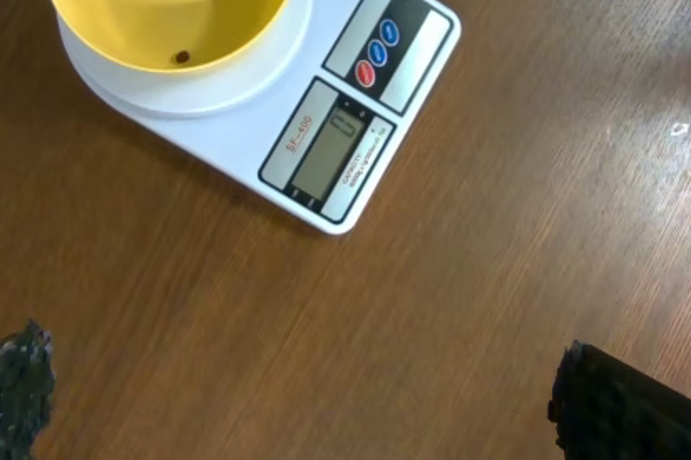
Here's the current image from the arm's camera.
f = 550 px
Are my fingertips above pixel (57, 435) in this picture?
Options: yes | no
yes

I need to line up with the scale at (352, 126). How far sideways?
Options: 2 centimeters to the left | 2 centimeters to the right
2 centimeters to the right

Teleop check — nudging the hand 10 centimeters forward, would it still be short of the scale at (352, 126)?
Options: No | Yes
Yes

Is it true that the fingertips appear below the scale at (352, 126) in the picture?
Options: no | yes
yes

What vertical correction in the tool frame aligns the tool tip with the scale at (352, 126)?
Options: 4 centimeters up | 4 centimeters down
4 centimeters down

